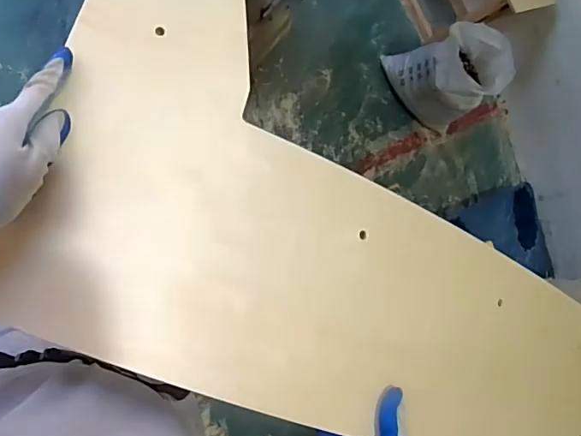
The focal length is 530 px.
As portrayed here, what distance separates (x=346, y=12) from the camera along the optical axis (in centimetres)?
174.5

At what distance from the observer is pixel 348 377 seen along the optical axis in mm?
460

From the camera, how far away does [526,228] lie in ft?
6.23

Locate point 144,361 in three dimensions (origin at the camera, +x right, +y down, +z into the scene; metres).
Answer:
(-0.107, 0.110, 0.378)

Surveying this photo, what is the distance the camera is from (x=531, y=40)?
1.82 metres

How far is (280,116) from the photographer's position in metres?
1.61

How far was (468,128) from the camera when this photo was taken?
6.439 ft

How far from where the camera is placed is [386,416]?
458 mm

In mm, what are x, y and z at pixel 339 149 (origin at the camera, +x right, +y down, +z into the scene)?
(167, -216, 1692)

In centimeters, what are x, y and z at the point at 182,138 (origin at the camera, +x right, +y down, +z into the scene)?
(-8.4, -6.3, 40.5)

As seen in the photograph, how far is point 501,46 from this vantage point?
1517mm

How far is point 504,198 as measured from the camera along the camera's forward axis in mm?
1899
